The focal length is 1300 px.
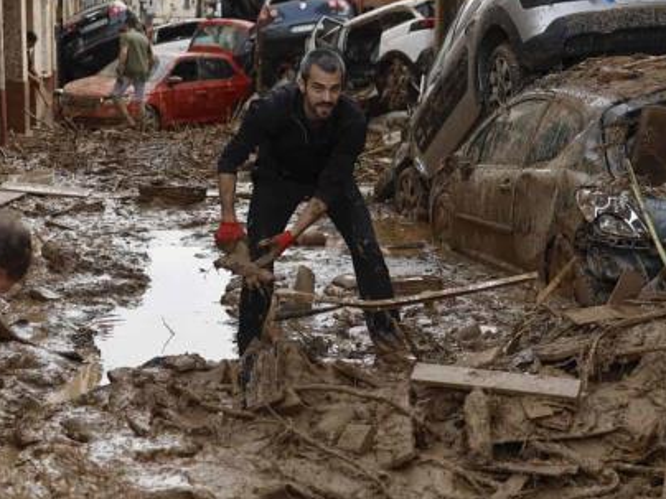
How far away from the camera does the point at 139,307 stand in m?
8.48

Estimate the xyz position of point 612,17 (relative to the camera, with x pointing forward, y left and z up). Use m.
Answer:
(9.75, -2.06, 1.72)

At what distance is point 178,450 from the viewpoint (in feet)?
17.4

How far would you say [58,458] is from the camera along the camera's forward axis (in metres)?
5.15

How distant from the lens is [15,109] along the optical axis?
20482 mm

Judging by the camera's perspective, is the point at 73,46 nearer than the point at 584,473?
No

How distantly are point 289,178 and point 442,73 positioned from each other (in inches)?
187

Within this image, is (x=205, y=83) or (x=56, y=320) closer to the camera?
(x=56, y=320)

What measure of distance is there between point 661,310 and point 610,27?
14.6ft

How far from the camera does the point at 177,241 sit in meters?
11.2

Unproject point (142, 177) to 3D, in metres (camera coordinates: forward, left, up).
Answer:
(15.60, 2.30, 0.88)

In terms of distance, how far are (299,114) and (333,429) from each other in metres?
1.83

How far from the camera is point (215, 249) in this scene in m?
10.7

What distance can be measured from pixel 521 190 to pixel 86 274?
3253mm

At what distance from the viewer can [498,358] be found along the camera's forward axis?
6027mm

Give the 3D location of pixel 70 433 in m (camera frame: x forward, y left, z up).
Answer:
(5.48, 1.12, -0.79)

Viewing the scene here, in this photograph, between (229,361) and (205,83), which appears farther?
(205,83)

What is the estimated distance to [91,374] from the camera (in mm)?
6750

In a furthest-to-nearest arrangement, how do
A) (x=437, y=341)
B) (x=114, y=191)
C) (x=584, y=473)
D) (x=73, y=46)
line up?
(x=73, y=46), (x=114, y=191), (x=437, y=341), (x=584, y=473)

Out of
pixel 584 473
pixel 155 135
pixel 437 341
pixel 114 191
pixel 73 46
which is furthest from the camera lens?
pixel 73 46

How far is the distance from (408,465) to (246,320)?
1.69 metres

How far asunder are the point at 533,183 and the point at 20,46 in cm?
1505

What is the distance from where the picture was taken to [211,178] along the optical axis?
15.5 metres
